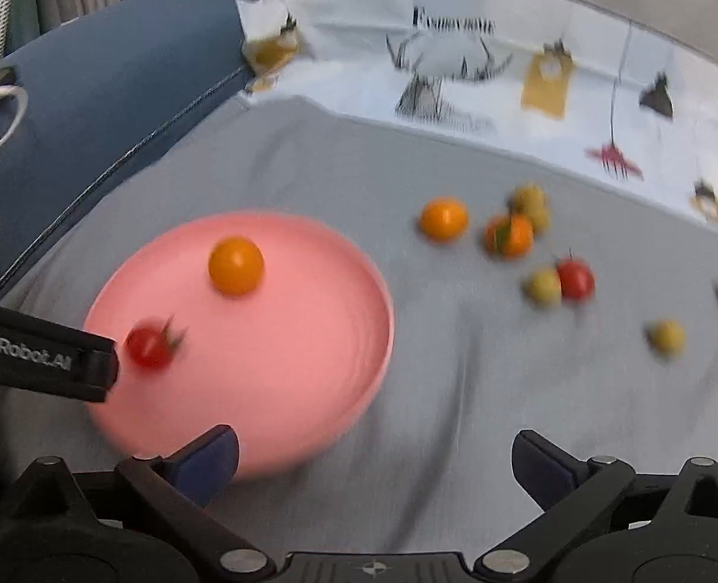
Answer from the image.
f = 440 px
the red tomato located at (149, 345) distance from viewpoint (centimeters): 24.6
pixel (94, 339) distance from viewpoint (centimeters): 11.0
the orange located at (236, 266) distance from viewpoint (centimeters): 29.1
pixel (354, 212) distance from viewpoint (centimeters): 38.0
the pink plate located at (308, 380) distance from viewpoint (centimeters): 25.7
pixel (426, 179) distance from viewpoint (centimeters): 41.8
